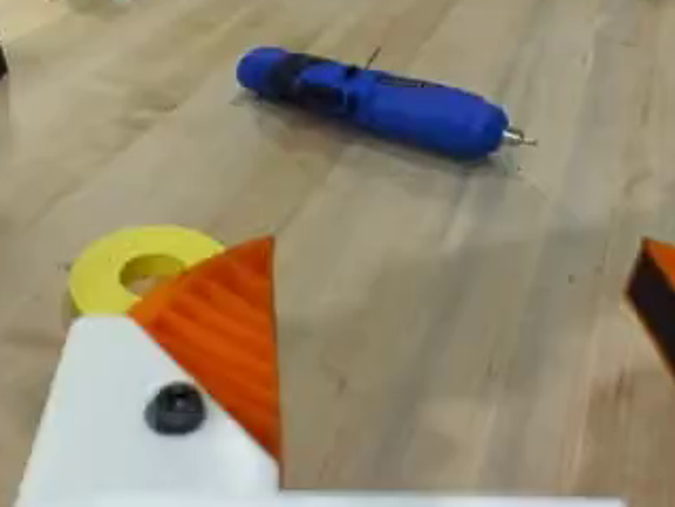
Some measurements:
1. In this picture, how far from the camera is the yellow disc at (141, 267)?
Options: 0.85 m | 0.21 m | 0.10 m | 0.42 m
0.42 m
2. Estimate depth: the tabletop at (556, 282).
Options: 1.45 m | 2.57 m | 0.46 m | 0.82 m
0.46 m
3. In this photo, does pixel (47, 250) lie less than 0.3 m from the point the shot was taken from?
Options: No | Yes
No
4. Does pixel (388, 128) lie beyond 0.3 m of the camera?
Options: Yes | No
Yes
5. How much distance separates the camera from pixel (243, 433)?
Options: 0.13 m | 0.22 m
0.13 m
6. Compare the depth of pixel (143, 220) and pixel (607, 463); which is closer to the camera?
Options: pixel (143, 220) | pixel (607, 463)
pixel (607, 463)
